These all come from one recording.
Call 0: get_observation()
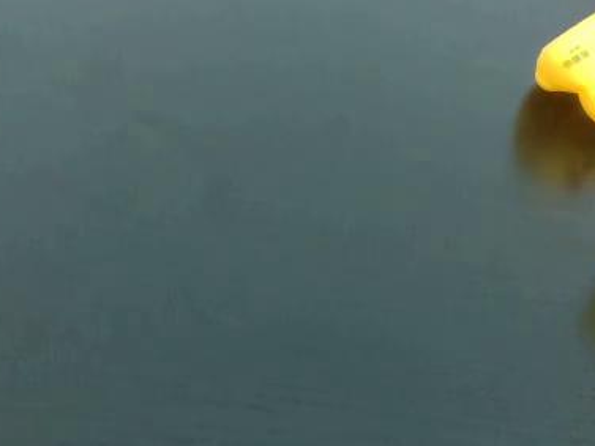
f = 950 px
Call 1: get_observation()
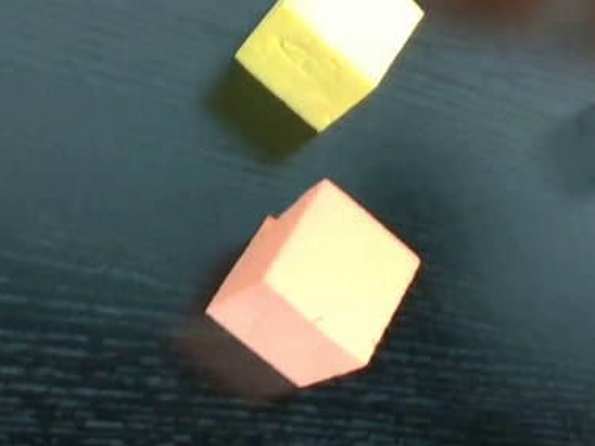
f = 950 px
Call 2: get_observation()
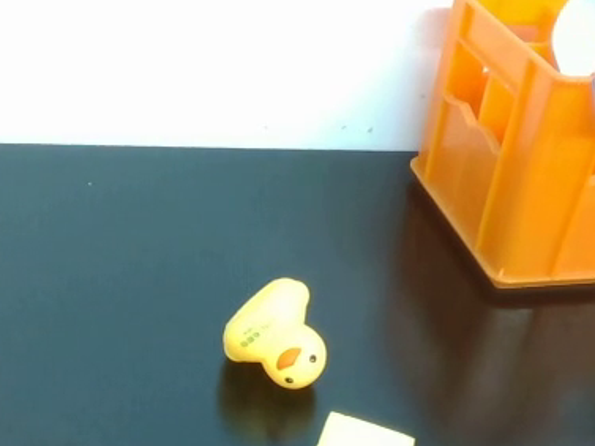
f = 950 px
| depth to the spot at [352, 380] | 0.472 m |
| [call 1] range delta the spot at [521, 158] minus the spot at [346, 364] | 0.098 m |
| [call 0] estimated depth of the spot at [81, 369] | 0.267 m |
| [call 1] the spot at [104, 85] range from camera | 0.282 m |
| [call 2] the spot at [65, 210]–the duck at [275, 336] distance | 0.177 m |
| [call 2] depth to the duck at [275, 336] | 0.445 m |
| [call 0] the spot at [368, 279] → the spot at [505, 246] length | 0.056 m |
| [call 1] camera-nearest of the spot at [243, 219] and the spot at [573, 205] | The spot at [243, 219] |
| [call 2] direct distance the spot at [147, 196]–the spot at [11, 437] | 0.206 m |
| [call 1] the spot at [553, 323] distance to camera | 0.339 m |
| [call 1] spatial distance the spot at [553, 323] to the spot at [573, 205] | 0.050 m |
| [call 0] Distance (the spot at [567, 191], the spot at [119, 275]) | 0.174 m |
